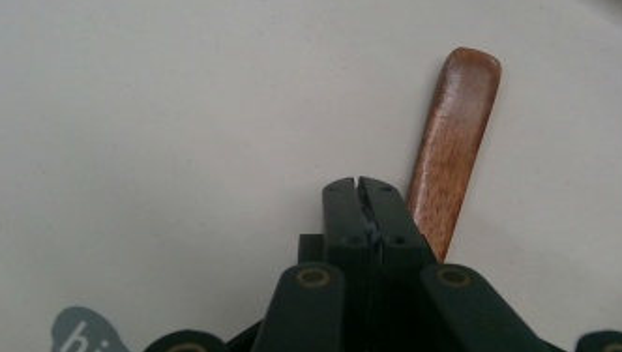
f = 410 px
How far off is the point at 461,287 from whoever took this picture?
66mm

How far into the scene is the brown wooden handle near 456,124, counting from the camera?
115mm

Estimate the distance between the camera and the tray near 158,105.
131mm

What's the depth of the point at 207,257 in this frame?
117mm

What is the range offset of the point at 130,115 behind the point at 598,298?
29mm

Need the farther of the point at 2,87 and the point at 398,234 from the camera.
the point at 2,87

